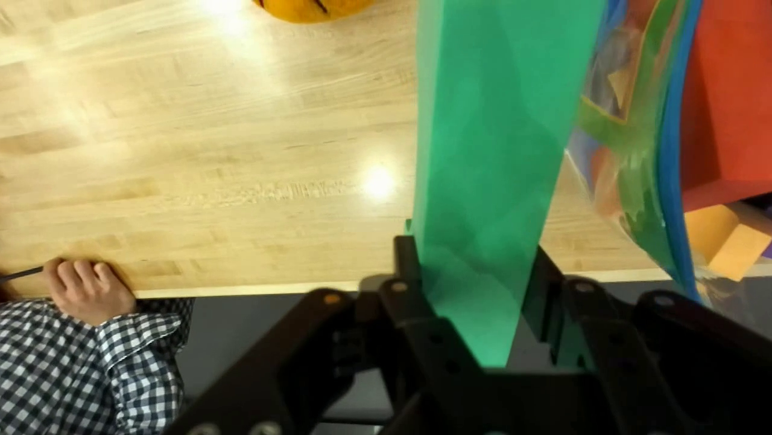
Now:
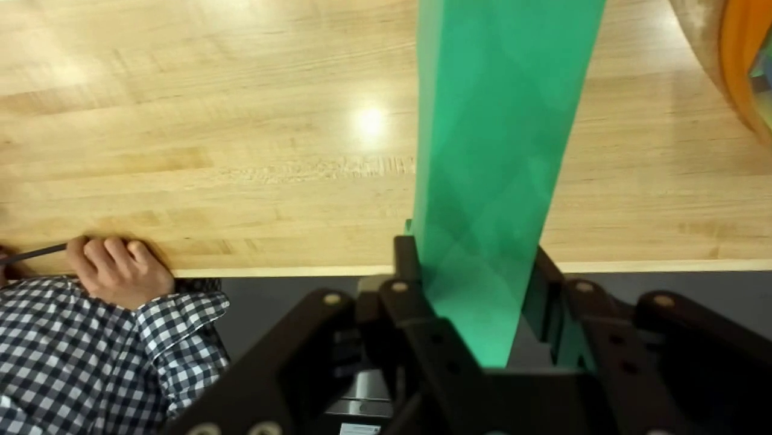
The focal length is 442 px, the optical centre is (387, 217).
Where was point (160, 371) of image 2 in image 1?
[113, 382]
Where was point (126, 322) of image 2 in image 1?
[91, 341]
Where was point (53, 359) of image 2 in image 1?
[20, 368]
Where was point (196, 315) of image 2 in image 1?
[149, 332]
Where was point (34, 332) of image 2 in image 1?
[8, 345]
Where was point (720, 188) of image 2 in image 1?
[563, 204]
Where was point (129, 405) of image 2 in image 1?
[85, 416]
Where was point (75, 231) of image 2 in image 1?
[52, 255]
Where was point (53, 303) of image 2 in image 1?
[29, 322]
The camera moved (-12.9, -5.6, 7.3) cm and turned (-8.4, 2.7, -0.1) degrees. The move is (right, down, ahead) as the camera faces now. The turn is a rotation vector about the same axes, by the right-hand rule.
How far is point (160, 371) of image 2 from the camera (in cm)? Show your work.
In image 1: (113, 382)
Lens distortion: small
With the camera's turn undone = (113, 382) rotated by (8.4, -2.7, 0.1) degrees = (96, 315)
Shift in x = 96 - 160 = -64 px
Pixels from centre = 96 - 387 = -291 px
Depth = (focal length * move right - pixels from centre * move ahead) / shift = (442 * (-12.9) - (-291) * 7.3) / (-64) = (-5701.8 - (-2124.3)) / (-64) = -3577.5 / (-64) = 55.9 cm
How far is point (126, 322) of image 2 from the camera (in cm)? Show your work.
In image 1: (91, 341)
Lens distortion: small
With the camera's turn undone = (91, 341) rotated by (8.4, -2.7, 0.1) degrees = (69, 276)
Shift in x = 69 - 126 = -57 px
Pixels from centre = 69 - 387 = -318 px
Depth = (focal length * move right - pixels from centre * move ahead) / shift = (442 * (-12.9) - (-318) * 7.3) / (-57) = (-5701.8 - (-2321.4)) / (-57) = -3380.4 / (-57) = 59.3 cm
